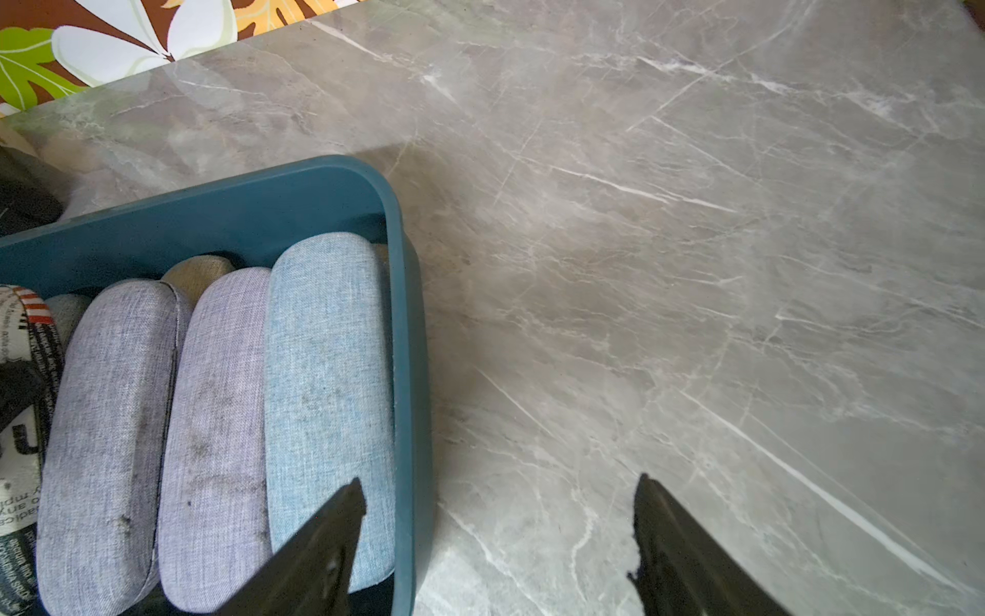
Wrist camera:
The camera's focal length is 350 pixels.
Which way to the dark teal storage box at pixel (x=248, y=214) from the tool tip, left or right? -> Left
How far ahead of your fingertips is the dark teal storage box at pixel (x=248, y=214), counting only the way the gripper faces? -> 16.4 centimeters
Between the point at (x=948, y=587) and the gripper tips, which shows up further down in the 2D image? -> The point at (x=948, y=587)
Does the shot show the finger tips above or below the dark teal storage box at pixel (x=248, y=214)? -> Below
